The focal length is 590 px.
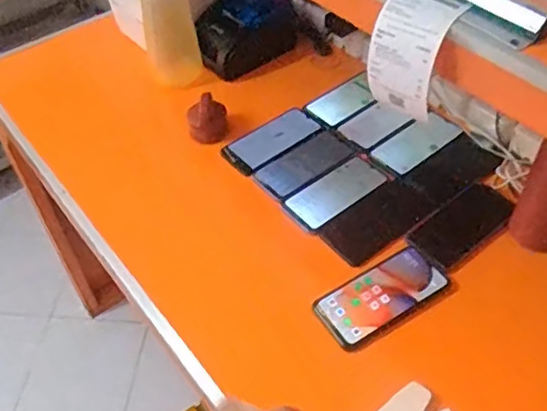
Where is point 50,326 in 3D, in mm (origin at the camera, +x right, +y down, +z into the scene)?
(-607, 327, 1613)

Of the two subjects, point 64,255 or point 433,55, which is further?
point 64,255

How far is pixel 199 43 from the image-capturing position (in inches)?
40.95

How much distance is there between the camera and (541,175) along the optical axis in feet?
2.340

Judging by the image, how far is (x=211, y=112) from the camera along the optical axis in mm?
915

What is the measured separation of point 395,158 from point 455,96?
0.152 m

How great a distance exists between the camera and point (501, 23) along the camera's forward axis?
0.560 meters

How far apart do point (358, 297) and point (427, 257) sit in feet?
0.360

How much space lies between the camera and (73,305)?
5.403 ft

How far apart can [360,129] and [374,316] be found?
33.0cm

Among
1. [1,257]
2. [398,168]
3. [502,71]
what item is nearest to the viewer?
[502,71]

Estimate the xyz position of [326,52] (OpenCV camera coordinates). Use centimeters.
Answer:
(9.8, -28.3, 107.9)

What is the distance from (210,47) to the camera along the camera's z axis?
104.9cm

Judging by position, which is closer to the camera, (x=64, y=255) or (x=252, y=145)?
(x=252, y=145)

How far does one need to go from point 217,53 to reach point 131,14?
277 millimetres

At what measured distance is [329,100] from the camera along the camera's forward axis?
3.251 feet

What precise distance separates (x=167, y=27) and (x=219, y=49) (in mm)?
104

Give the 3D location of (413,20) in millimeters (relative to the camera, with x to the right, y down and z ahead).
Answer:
(140, -184, 583)

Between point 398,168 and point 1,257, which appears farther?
point 1,257

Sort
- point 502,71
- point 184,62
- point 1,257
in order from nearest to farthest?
point 502,71
point 184,62
point 1,257

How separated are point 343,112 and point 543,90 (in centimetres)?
45.5

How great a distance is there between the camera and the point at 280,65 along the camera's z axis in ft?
3.537

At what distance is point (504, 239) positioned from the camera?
78.4cm
